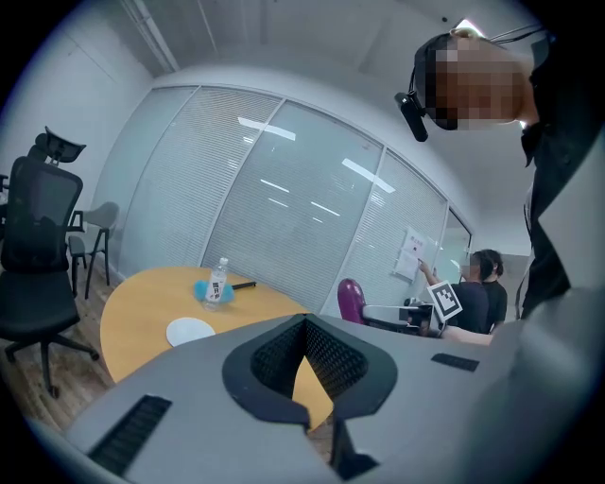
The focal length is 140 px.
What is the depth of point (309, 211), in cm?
112.6
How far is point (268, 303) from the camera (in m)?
0.81
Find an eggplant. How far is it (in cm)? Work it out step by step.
Position in the image: (352, 297)
Endpoints: (337, 301), (364, 301)
Span in the image = 364 - 337 = 27 px
Real span ≈ 4.7 cm
Distance from the camera = focal length * real span / span in the image = 140 * 4.7 / 27 = 24.4 cm
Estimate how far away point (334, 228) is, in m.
1.15
